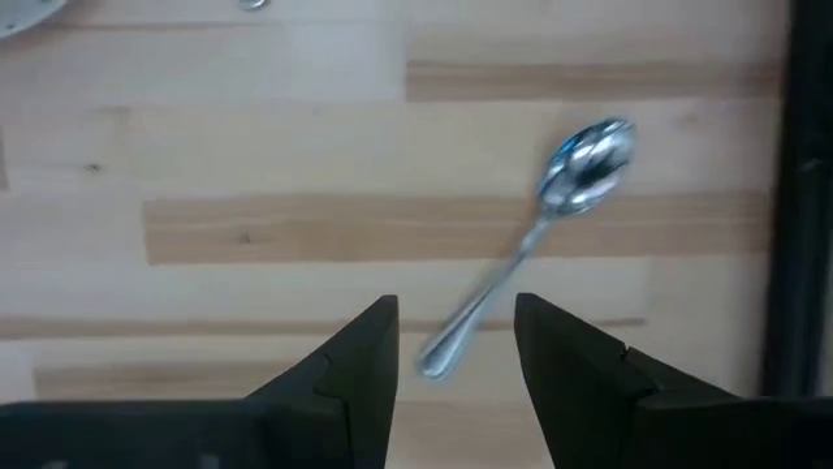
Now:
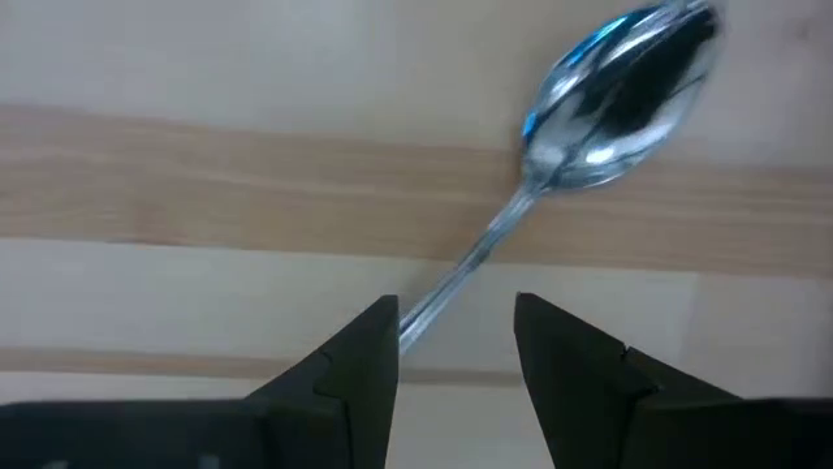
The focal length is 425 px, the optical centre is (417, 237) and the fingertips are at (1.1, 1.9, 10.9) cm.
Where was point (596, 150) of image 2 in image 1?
[578, 196]
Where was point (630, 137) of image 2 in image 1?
[595, 189]
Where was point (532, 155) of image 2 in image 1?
[545, 199]
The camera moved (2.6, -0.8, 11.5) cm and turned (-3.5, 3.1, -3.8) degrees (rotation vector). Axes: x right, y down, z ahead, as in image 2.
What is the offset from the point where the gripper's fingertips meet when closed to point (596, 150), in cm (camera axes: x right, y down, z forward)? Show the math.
Match in image 1: (578, 196)
Lens distortion: small
Without the rotation = (578, 196) rotated by (3.5, -3.1, 3.8) degrees = (556, 181)
Parallax in x = 556 - 596 = -40 px
Pixels from centre = 556 - 417 = 139 px
Depth = (focal length · move right - pixels from centre · move ahead) / parallax = (425 · 2.6 - 139 · 11.5) / (-40) = (1105 - 1598.5) / (-40) = -493.5 / (-40) = 12.3 cm
Right of the camera = (x - centre x) · depth / focal length = (596 - 417) · 12.3 / 425 = 5.2 cm
Down from the camera = (y - centre y) · depth / focal length = (150 - 237) · 12.3 / 425 = -2.5 cm
Offset = (right, down, depth) - fingertips = (5.2, -2.5, 12.3) - (1.1, 1.9, 10.9) = (4.1, -4.4, 1.4) cm
Between the fingers? no
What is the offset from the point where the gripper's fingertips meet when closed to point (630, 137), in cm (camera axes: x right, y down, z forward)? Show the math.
Match in image 1: (595, 189)
Lens distortion: small
Without the rotation = (595, 189) rotated by (3.5, -3.1, 3.8) degrees = (573, 175)
Parallax in x = 573 - 630 = -57 px
Pixels from centre = 573 - 417 = 156 px
Depth = (focal length · move right - pixels from centre · move ahead) / parallax = (425 · 2.6 - 156 · 11.5) / (-57) = (1105 - 1794) / (-57) = -689 / (-57) = 12.1 cm
Right of the camera = (x - centre x) · depth / focal length = (630 - 417) · 12.1 / 425 = 6.1 cm
Down from the camera = (y - centre y) · depth / focal length = (137 - 237) · 12.1 / 425 = -2.8 cm
Offset = (right, down, depth) - fingertips = (6.1, -2.8, 12.1) - (1.1, 1.9, 10.9) = (5.0, -4.7, 1.2) cm
Between the fingers? no
